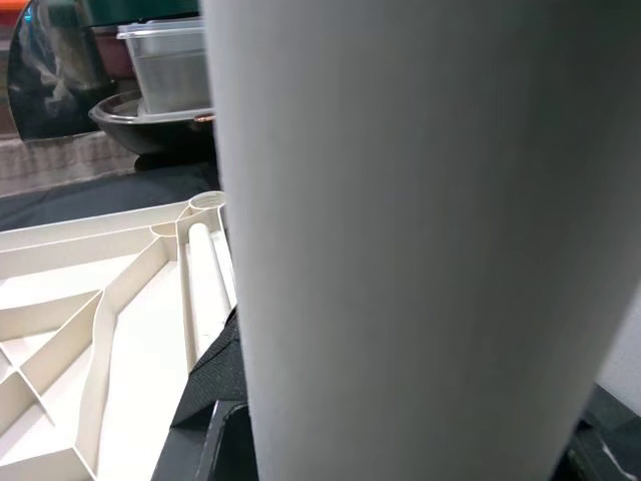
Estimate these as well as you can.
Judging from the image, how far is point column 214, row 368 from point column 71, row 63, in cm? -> Around 99.0 cm.
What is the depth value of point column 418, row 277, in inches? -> Around 1.3 in.
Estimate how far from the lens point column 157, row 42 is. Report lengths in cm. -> Around 60.5 cm.
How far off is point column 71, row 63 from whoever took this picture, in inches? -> Around 32.9 in.
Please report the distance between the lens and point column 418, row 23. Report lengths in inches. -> Around 1.1 in.
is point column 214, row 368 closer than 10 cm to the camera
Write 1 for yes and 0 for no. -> 1
